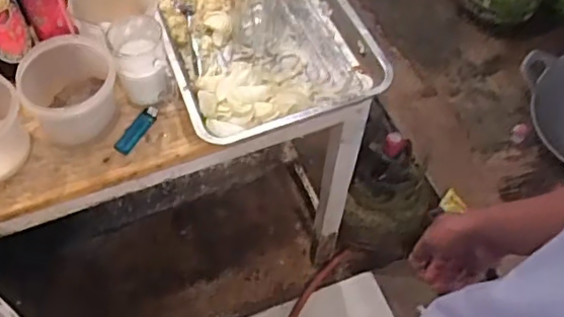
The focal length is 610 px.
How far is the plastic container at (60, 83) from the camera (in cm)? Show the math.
Edges: (66, 35), (66, 146)
True size ≈ 15.0 cm
Apparent size = 146 − 35 = 111 px
Distance = focal length × true size ÷ apparent size = 610 × 15.0 ÷ 111 = 82.4 cm
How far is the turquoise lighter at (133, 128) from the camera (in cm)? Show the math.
Edges: (156, 107), (117, 152)
True size ≈ 8.2 cm
Apparent size = √((156 − 117)² + (152 − 107)²) = 60 px
Distance = focal length × true size ÷ apparent size = 610 × 8.2 ÷ 60 = 83.4 cm
